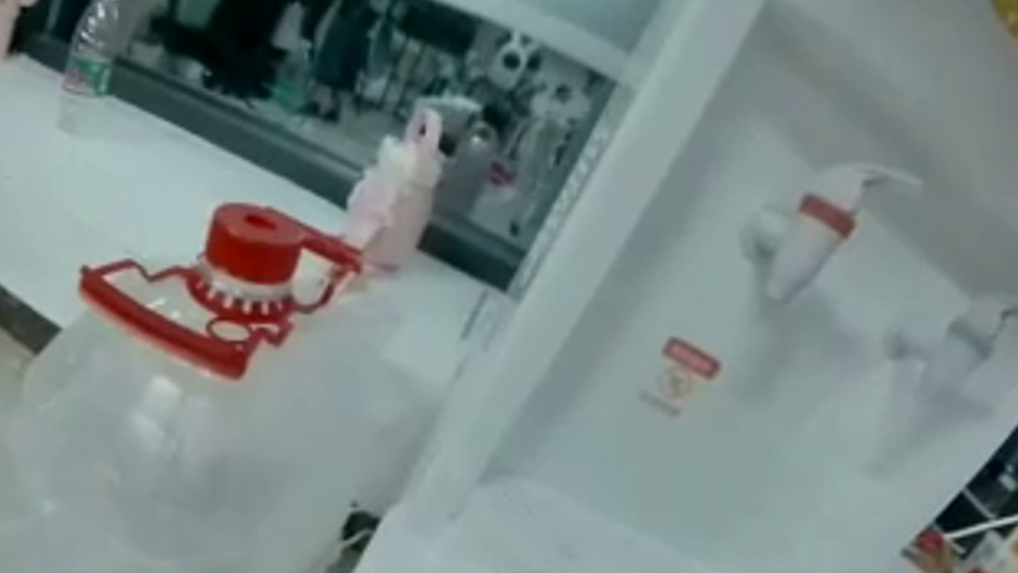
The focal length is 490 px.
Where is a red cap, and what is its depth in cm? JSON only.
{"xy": [250, 243], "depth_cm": 28.1}
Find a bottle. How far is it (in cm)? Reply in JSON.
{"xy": [99, 40], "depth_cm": 53.2}
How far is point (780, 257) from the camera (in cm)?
18.7
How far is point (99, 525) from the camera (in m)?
0.26
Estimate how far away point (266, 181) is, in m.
0.77
